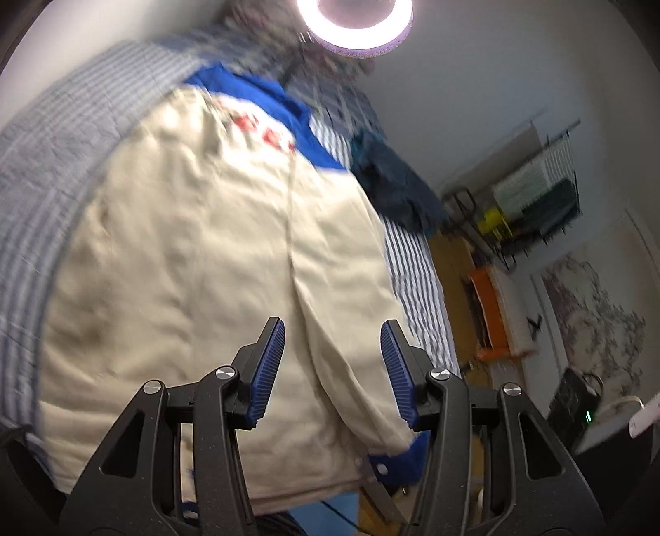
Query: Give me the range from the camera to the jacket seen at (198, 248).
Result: ~22.7 cm
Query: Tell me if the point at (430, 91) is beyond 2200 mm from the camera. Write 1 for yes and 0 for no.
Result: 0
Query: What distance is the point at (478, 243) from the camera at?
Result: ~217.4 cm
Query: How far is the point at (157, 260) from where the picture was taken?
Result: ~19.0 cm
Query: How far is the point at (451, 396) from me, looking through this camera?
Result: ~6.4 cm
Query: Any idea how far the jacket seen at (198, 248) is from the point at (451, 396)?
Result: ~24.1 cm
